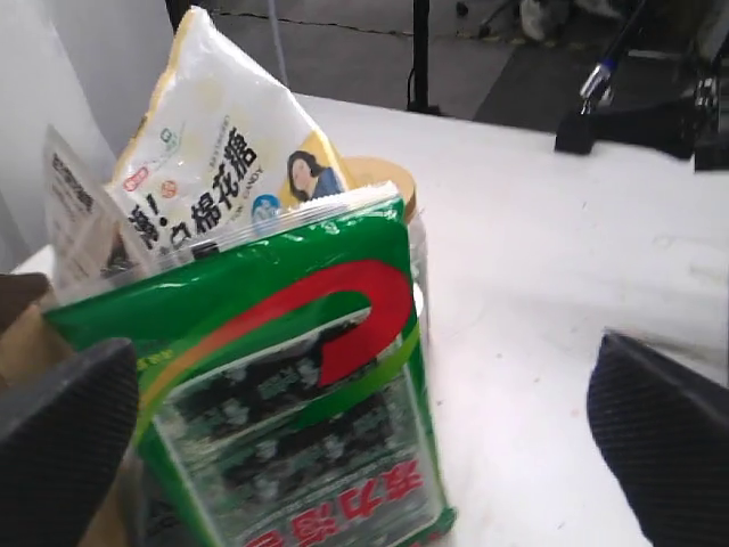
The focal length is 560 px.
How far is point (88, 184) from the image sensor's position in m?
0.324

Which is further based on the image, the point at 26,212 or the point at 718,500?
the point at 26,212

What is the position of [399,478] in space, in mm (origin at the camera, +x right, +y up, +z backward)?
(21, -132, -323)

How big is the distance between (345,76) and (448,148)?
81.62 inches

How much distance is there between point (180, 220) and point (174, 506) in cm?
22.3

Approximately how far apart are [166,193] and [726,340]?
0.469m

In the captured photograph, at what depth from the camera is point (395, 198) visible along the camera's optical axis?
10.55 inches

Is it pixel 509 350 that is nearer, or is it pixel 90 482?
pixel 90 482

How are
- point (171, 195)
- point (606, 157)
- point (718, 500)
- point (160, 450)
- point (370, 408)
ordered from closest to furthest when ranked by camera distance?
point (718, 500) < point (160, 450) < point (370, 408) < point (171, 195) < point (606, 157)

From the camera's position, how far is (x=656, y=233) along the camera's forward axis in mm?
573

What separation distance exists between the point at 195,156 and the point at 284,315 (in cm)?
21.9

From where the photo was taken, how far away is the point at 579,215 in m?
0.605

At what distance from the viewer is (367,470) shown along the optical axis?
0.311 meters

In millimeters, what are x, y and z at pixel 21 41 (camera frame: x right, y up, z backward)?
(-400, 241, -663)

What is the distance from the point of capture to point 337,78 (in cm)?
267.3

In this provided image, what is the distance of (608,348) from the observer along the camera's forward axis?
3.88 inches

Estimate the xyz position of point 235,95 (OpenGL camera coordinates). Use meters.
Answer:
(-0.090, 0.107, -0.396)

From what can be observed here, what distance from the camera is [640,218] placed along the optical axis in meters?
0.592

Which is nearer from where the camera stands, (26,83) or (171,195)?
(171,195)

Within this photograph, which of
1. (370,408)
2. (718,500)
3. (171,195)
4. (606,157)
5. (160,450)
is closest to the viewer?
(718,500)

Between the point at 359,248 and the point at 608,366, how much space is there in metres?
0.168

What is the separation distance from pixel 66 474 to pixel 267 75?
13.63 inches

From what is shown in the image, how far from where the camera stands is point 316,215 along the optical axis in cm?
25.6
